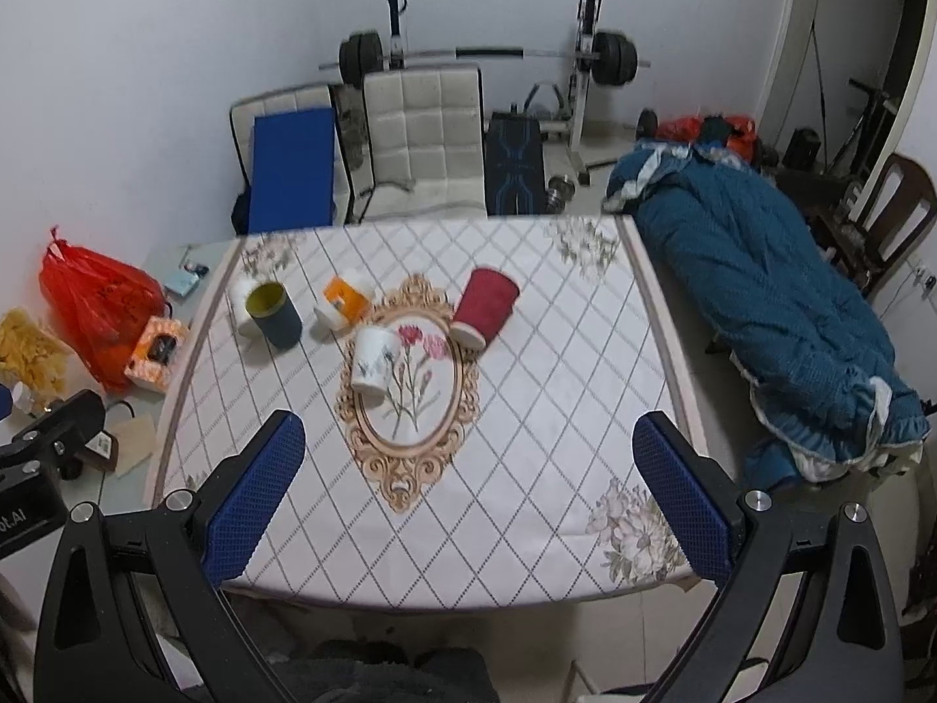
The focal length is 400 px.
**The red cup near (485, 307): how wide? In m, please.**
0.080 meters

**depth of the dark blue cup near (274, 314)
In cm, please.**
56.5 centimeters

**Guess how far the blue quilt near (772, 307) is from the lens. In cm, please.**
103.3 centimeters

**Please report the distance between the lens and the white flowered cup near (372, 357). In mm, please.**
559 millimeters

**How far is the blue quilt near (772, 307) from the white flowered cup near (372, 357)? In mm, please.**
1222 millimeters

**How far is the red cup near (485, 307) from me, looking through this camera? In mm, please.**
603 millimeters

